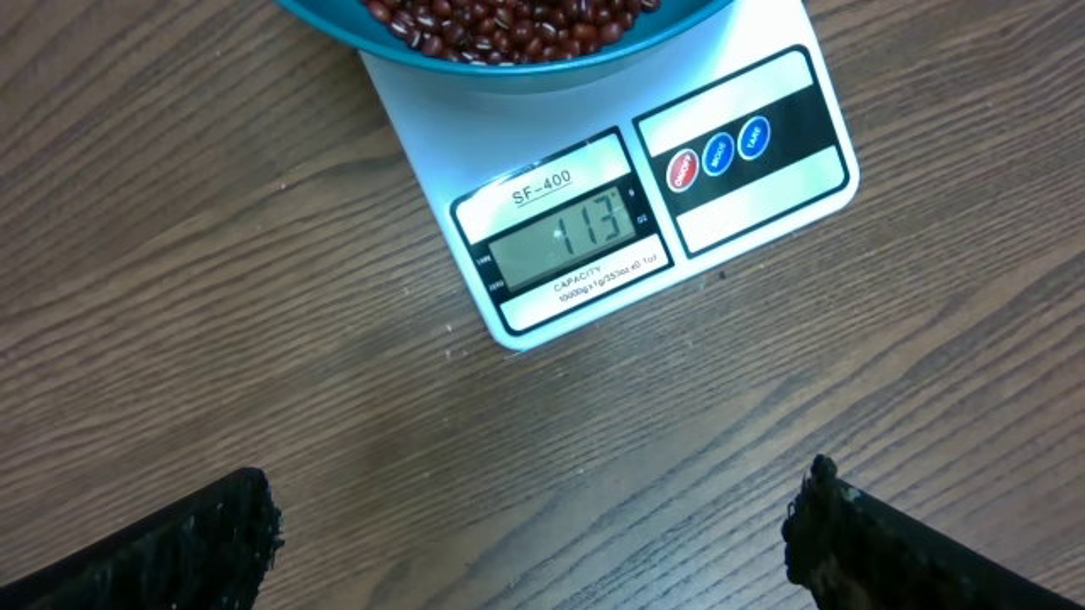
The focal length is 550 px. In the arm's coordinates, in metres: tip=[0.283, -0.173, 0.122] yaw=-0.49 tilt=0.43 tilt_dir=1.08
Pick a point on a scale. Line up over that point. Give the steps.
Scale: at (604, 185)
Going straight down, the gripper lands at: (542, 381)
Offset right in the image ≈ 0.022 m
Offset up in the image ≈ 0.075 m
Image right, in the arm's axes = (cos(yaw), sin(yaw)) = (cos(-0.49), sin(-0.49)) = (0.882, -0.471)
Image up, in the arm's axes = (-sin(yaw), cos(yaw)) = (0.471, 0.882)
Move = offset right · image right + offset up · image up = 0.022 · (0.882, -0.471) + 0.075 · (0.471, 0.882) = (0.055, 0.056) m
Goal = tip + move = (0.283, -0.173) + (0.055, 0.056) = (0.338, -0.117) m
Distance to move = √(0.055² + 0.056²) = 0.078 m
Lined up before the move (within 0.02 m)? 0.078 ≥ 0.02, so no
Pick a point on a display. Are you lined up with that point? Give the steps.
Display: at (589, 226)
Going straight down, the gripper lands at: (542, 381)
Offset right in the image ≈ 0.018 m
Offset up in the image ≈ 0.060 m
Image right, in the arm's axes = (cos(yaw), sin(yaw)) = (cos(-0.49), sin(-0.49)) = (0.882, -0.471)
Image up, in the arm's axes = (-sin(yaw), cos(yaw)) = (0.471, 0.882)
Move = offset right · image right + offset up · image up = 0.018 · (0.882, -0.471) + 0.060 · (0.471, 0.882) = (0.044, 0.044) m
Goal = tip + move = (0.283, -0.173) + (0.044, 0.044) = (0.327, -0.129) m
Distance to move = √(0.044² + 0.044²) = 0.062 m
Lined up (within 0.02 m)? 0.062 ≥ 0.02, so no
